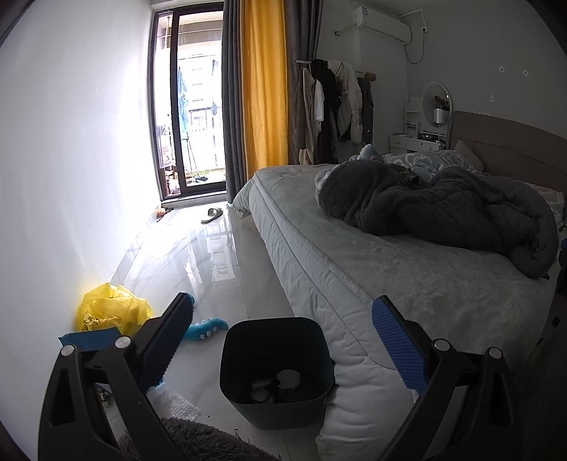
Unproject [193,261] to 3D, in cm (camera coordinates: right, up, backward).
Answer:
(-53.1, -18.4, -124.6)

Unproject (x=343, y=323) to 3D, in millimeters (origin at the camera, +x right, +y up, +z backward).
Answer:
(107, -165, -369)

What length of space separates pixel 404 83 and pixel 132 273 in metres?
3.409

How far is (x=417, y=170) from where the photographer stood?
33.53 inches

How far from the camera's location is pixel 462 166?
1.299m

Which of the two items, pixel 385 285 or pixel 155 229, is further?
pixel 155 229

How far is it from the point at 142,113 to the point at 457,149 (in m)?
2.782

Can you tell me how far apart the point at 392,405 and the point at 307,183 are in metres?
0.859

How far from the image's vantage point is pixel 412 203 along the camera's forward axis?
488mm

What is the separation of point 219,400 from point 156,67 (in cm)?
267.1

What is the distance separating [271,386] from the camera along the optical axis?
1.821 ft

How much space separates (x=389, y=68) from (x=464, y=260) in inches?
108.48

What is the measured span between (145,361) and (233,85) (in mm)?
2079

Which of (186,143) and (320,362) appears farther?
(186,143)

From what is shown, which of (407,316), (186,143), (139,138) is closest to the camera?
(407,316)

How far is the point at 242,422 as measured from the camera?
460mm

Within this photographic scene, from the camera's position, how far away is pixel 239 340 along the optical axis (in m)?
0.488

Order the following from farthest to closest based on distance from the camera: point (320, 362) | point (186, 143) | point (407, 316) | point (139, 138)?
1. point (186, 143)
2. point (139, 138)
3. point (320, 362)
4. point (407, 316)

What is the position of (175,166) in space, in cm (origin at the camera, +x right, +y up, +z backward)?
(-114.2, 68.5, -213.2)

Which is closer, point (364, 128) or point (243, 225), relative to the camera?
point (243, 225)

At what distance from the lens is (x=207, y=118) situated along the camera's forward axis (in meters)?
2.047

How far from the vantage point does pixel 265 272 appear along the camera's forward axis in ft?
3.757

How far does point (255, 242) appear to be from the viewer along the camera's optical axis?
1.438m
